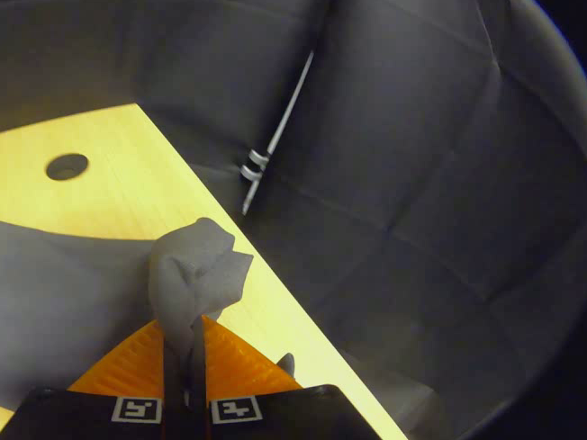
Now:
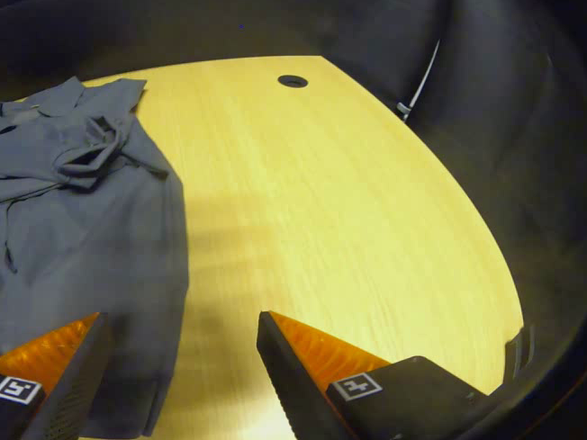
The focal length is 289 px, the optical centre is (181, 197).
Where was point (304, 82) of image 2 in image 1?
[84, 165]
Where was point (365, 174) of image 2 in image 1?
hidden
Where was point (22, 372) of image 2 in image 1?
on the gripper
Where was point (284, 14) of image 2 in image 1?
[59, 56]
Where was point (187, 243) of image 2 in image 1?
out of view
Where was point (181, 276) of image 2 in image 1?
out of view
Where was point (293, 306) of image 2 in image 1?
out of view
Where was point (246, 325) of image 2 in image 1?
out of view
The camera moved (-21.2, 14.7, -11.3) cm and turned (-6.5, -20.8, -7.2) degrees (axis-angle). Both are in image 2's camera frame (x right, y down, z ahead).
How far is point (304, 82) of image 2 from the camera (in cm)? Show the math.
In image 1: (84, 165)
Lens distortion: too large to triangulate
Estimated depth ≈ 45.6 cm
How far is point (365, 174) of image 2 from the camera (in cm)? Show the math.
In image 1: hidden, so can't triangulate
Estimated depth ≈ 29.2 cm
